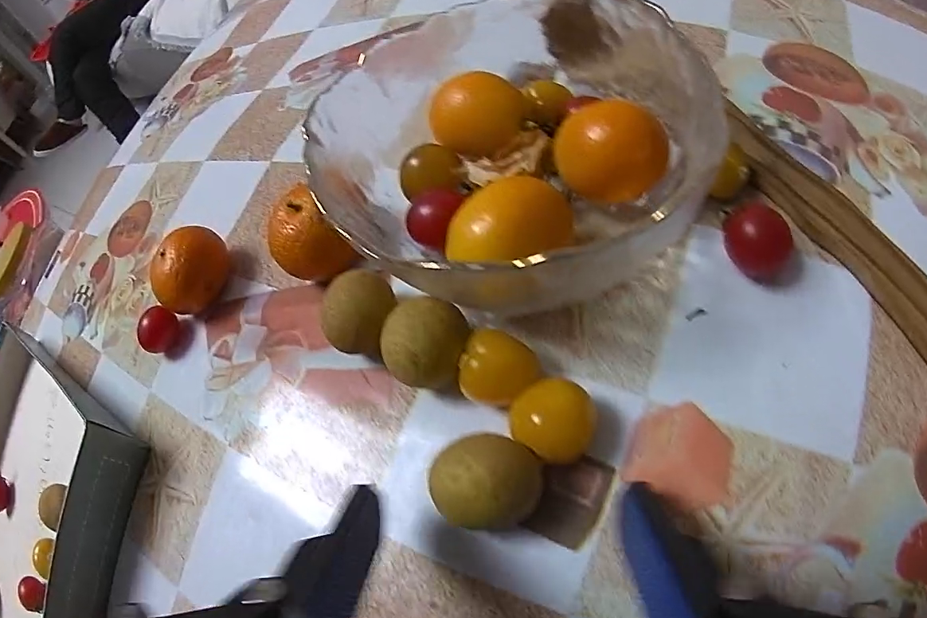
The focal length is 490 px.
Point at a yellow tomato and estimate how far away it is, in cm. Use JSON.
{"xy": [552, 415], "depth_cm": 12.0}
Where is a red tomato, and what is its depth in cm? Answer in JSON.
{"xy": [756, 231], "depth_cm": 12.4}
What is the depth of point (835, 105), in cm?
14.9
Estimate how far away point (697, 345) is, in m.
0.135
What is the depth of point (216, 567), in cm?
14.6
